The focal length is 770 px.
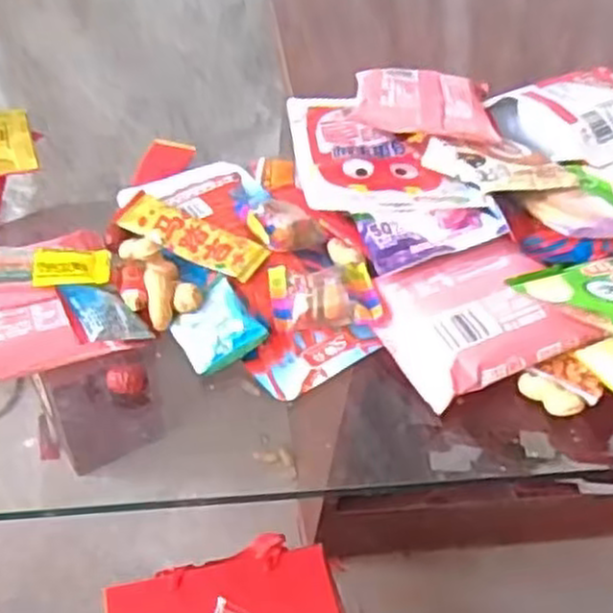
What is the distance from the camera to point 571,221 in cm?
51.3

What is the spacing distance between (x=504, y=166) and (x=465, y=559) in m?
0.547

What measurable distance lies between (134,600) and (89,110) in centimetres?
69.7

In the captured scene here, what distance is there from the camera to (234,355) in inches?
18.08

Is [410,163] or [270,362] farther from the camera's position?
[410,163]

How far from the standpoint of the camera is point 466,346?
0.457 m

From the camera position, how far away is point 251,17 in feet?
3.351

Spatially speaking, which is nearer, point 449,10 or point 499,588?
point 499,588

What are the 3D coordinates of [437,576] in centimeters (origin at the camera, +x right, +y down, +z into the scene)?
(15.1, 31.2, 88.9)

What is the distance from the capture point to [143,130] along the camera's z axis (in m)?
1.112

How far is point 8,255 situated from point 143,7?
24.14 inches

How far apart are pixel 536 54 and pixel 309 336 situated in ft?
2.714

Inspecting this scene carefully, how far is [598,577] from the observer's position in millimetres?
914

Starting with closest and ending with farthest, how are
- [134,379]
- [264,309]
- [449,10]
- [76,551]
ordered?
1. [134,379]
2. [264,309]
3. [76,551]
4. [449,10]

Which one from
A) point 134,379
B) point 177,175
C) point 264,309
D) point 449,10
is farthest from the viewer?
point 449,10

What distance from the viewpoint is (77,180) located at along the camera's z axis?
1079 millimetres

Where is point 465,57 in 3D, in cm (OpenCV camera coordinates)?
(22.2, -34.9, 112.5)

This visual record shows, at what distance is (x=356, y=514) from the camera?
31.27 inches

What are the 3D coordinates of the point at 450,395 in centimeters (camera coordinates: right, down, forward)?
(8.1, 5.1, 44.3)

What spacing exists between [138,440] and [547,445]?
475mm

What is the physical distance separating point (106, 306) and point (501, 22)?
84.2 centimetres

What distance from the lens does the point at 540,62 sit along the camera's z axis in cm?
116.0

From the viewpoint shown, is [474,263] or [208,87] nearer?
[474,263]
